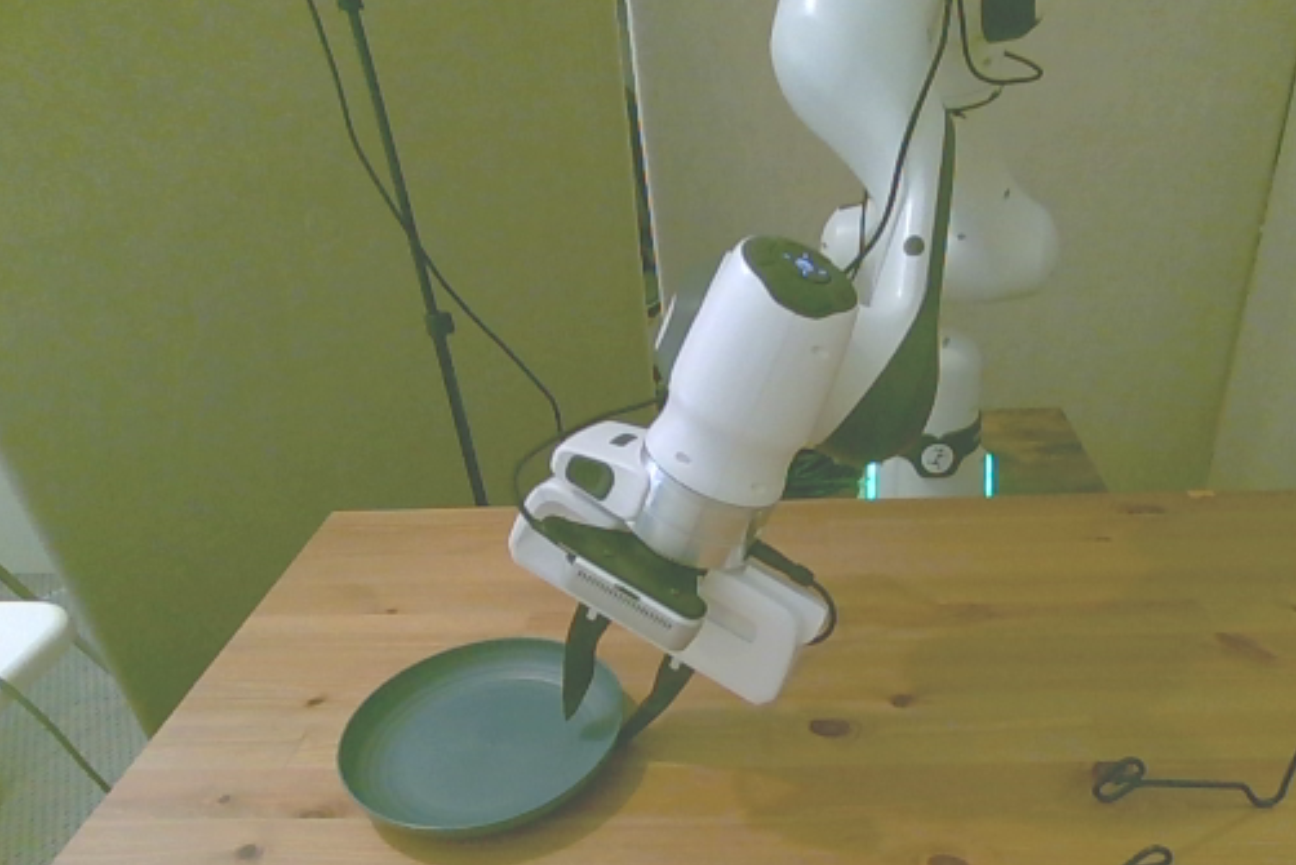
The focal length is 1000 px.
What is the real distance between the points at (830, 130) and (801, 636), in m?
0.35
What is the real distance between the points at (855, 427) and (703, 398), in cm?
12.8
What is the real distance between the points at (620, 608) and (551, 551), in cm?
5.7
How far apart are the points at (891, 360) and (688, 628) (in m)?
0.21
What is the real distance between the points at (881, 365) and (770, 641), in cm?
18.3
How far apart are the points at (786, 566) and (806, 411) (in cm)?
10.3
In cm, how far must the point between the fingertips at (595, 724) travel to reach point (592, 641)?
7.0
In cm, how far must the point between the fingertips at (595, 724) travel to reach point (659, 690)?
7.2
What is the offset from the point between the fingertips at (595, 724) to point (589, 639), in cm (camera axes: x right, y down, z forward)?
0.4, -6.2, -4.1
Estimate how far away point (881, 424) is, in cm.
62.2
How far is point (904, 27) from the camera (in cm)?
64.2
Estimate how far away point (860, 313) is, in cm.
62.7
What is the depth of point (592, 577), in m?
0.63
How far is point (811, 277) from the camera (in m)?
0.53
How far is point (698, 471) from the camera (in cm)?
55.2
